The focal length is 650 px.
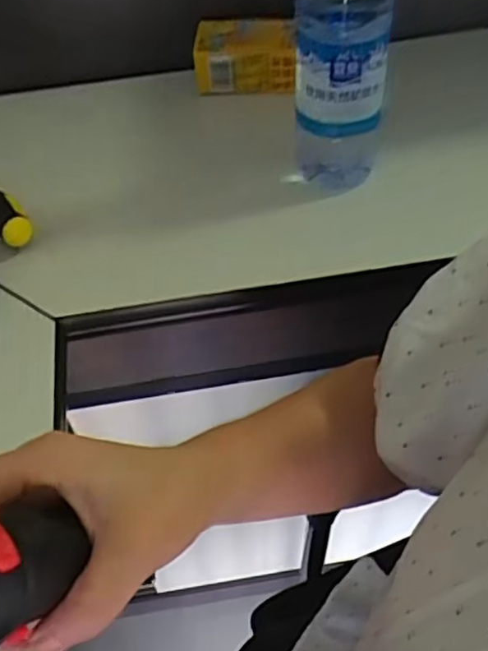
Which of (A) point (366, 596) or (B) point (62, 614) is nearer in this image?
(B) point (62, 614)

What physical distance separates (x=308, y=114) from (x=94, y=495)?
0.33m

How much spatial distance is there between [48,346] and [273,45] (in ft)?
1.08

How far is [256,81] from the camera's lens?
600mm

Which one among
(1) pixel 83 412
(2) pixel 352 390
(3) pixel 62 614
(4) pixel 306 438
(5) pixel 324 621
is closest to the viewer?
(3) pixel 62 614

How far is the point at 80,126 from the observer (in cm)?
63.0

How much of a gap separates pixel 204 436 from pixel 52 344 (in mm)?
174

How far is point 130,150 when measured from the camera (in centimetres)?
65.0

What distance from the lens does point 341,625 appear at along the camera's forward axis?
450mm

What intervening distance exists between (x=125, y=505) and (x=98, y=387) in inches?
13.06

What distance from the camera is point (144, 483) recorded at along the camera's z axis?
0.824 ft

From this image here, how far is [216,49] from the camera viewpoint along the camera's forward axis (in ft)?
1.92

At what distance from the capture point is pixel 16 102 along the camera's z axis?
0.62 m

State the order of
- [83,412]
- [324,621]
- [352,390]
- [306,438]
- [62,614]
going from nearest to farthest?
[62,614]
[306,438]
[352,390]
[324,621]
[83,412]

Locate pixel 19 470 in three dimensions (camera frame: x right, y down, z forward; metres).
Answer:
(-0.083, 0.055, 0.235)

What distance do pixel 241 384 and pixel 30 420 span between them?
22.2cm

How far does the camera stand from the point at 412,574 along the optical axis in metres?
0.27

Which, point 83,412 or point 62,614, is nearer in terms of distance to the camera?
point 62,614

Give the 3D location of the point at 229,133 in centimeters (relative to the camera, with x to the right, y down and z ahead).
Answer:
(-1.4, -17.7, 64.0)

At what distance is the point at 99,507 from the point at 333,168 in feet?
1.15

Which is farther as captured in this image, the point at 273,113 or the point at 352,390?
the point at 273,113

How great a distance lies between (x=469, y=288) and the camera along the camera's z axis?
0.34m

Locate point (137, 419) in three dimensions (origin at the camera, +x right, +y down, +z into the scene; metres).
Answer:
(-0.100, 0.090, 0.598)
